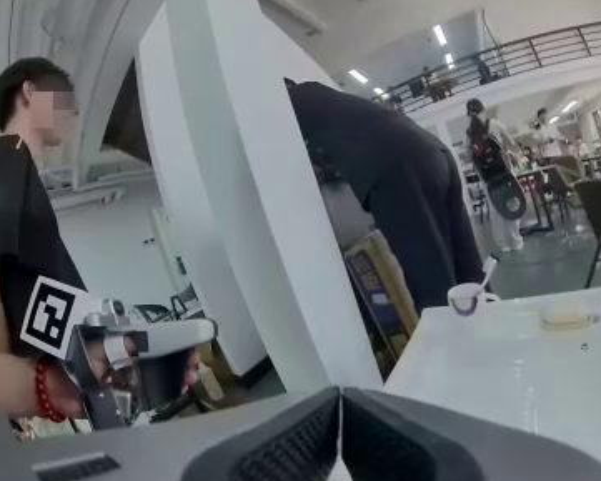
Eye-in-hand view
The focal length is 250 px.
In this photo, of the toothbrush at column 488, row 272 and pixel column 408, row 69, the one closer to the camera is the toothbrush at column 488, row 272.
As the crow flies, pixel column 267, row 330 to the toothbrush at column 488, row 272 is 59 cm.
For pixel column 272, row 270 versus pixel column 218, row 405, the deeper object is pixel column 218, row 405.
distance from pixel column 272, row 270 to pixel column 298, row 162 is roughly 32 cm
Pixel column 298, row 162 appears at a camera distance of 71 cm.
